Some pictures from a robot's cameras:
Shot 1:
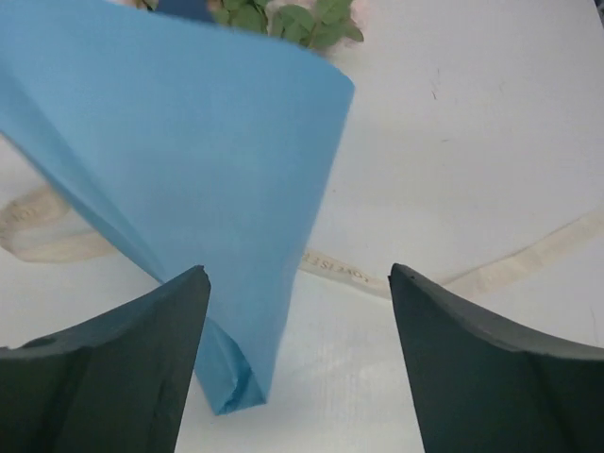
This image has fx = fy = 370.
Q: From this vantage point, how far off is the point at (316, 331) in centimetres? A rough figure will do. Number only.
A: 34
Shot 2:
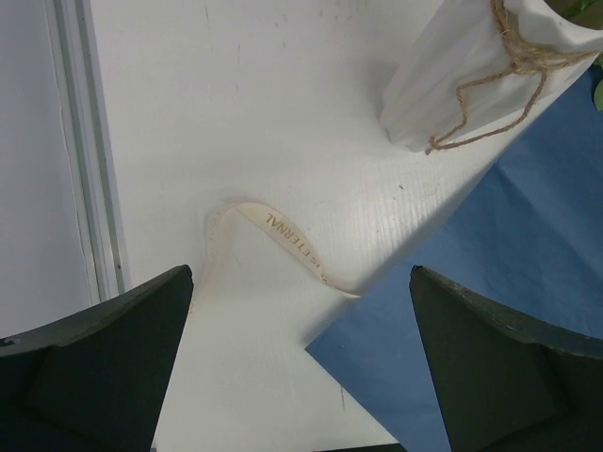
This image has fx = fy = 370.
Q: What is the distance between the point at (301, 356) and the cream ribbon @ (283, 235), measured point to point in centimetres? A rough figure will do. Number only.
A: 13
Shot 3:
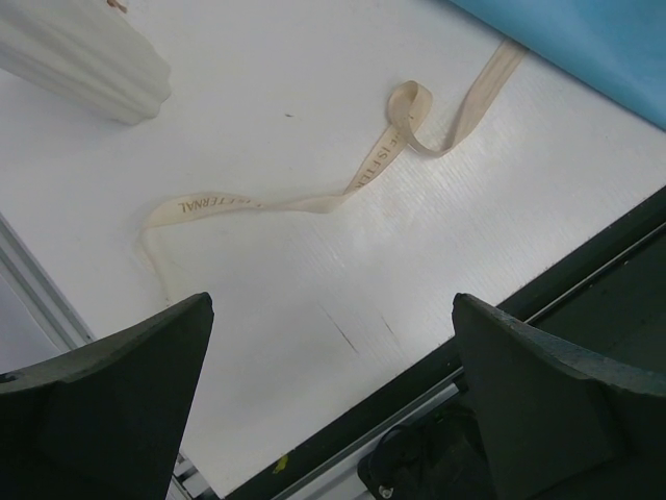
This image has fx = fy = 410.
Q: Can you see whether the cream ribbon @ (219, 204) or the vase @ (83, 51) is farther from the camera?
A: cream ribbon
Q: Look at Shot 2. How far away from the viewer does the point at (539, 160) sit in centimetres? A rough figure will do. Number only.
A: 37
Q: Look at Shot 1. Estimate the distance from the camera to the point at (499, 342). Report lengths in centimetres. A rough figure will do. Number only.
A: 7
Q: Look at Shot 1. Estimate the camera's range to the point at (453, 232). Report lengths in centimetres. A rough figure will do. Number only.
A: 40
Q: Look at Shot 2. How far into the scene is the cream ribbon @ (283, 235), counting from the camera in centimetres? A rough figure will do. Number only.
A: 38
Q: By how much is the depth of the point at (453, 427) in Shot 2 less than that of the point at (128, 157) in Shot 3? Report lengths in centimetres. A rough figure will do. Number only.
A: 29
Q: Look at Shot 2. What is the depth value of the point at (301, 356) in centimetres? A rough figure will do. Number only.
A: 39
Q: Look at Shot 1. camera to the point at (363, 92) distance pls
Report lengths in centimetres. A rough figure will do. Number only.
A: 46
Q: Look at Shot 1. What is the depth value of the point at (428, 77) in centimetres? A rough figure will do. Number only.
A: 48
